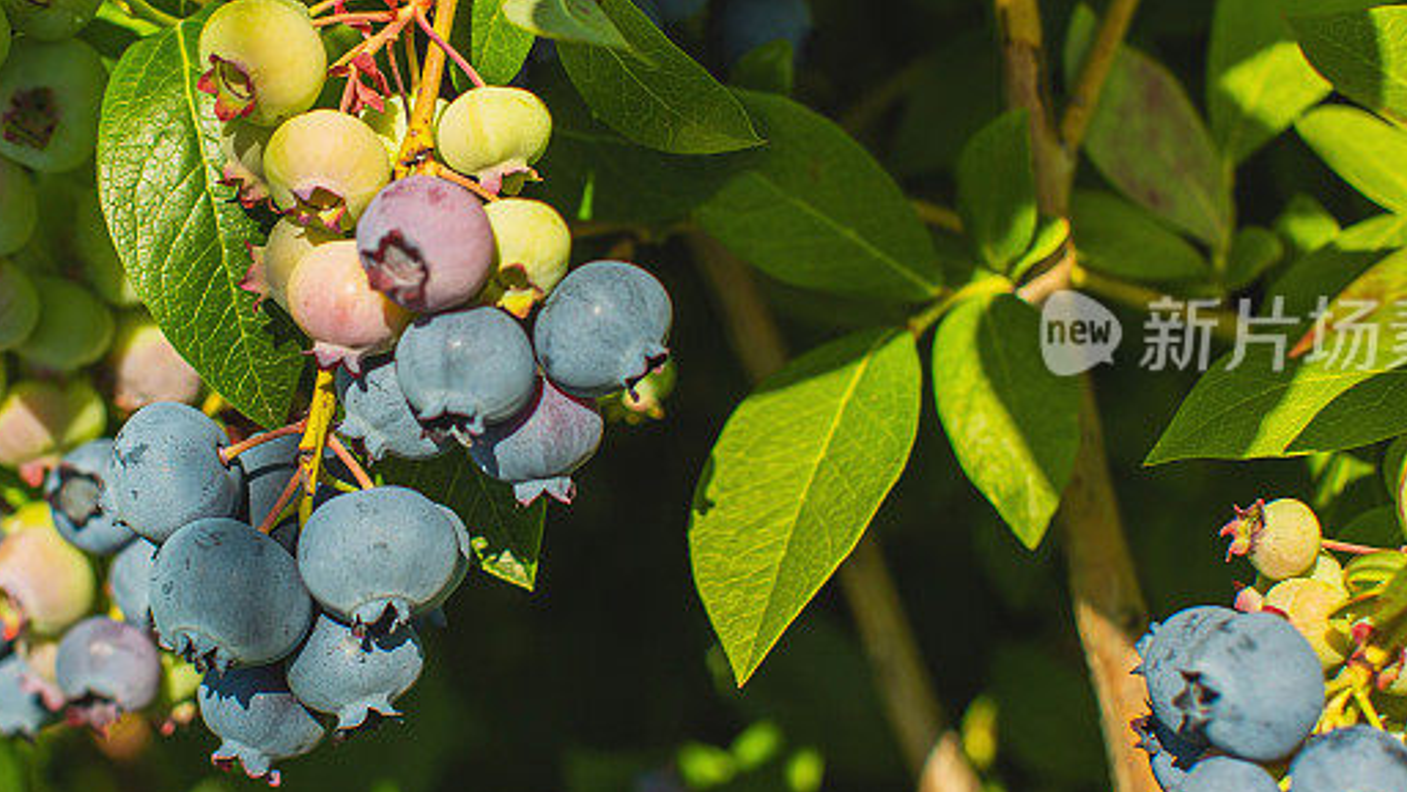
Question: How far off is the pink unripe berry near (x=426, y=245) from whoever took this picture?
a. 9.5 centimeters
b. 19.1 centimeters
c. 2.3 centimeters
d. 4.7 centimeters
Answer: b

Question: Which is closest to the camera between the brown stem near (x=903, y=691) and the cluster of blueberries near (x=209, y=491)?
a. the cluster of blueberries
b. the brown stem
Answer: a

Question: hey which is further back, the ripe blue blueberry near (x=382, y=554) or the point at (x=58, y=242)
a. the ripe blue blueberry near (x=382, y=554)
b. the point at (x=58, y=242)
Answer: b

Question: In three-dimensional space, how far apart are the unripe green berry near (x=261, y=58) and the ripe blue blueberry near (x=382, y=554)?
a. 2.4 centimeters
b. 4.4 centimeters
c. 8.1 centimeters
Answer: b

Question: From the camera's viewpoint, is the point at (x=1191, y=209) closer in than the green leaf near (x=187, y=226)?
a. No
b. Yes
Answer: a

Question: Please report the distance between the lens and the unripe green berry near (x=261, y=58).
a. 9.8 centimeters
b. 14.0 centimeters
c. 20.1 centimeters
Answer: c

